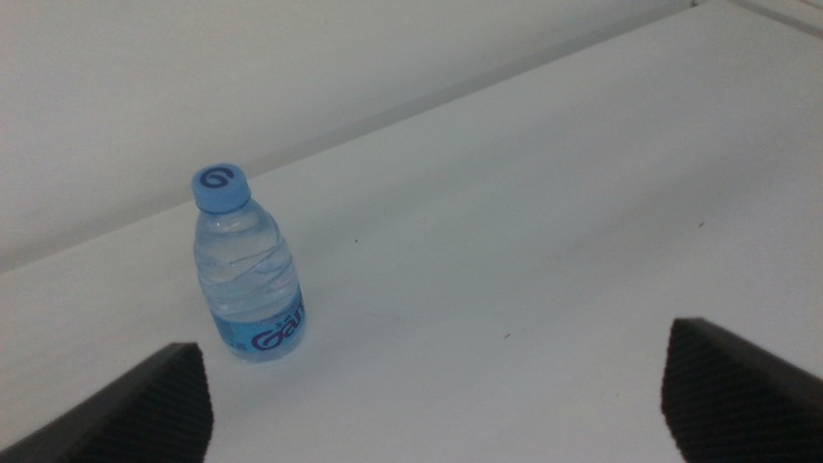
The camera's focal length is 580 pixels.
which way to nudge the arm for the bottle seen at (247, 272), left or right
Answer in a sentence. From the hand's current position, the bottle seen at (247, 272) is to the left.
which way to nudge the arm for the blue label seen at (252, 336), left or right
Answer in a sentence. From the hand's current position, the blue label seen at (252, 336) is to the left.
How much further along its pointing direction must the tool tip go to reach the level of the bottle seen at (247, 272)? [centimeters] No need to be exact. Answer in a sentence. The gripper's remaining advance to be level with the bottle seen at (247, 272) is 25 centimeters.
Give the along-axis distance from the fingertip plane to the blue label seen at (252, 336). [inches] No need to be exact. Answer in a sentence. Moving straight along its axis, the tool tip reaches the level of the blue label seen at (252, 336) after 11 inches.
